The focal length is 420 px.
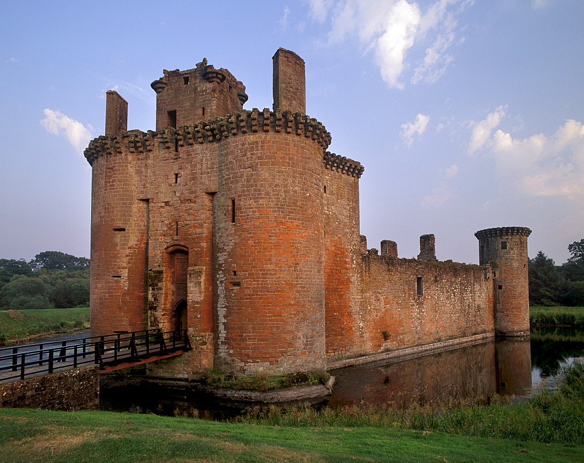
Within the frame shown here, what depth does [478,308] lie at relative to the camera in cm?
3114

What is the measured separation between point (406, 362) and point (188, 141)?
1496 cm

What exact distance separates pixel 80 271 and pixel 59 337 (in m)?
53.7

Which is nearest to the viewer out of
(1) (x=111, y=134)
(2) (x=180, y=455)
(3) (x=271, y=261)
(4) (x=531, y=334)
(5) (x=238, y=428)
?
(2) (x=180, y=455)

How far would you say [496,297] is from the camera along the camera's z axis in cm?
3312

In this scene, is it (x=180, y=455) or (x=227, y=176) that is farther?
(x=227, y=176)

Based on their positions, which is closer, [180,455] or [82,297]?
[180,455]

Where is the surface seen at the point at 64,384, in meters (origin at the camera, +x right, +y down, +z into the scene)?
(-5.28, 3.55, 9.86)

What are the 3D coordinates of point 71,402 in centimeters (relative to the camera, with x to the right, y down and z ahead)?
(-519, 402, 999)

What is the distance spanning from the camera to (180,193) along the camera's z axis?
54.1 feet

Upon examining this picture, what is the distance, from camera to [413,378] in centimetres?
1786

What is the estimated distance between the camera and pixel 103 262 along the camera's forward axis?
17.0 metres

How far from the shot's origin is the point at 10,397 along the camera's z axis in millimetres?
8648

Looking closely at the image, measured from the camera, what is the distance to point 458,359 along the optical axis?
22562 mm

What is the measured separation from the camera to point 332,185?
66.2ft

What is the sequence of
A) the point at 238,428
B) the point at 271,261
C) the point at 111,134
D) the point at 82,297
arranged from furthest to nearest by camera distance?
the point at 82,297
the point at 111,134
the point at 271,261
the point at 238,428

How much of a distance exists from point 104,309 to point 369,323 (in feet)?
40.2

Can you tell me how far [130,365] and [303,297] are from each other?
583 centimetres

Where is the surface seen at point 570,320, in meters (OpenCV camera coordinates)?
(25.16, 8.04, 38.31)

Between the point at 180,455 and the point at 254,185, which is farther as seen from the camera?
the point at 254,185

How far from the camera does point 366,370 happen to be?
1888cm

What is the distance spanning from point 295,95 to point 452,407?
1181cm

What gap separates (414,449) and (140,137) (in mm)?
14640
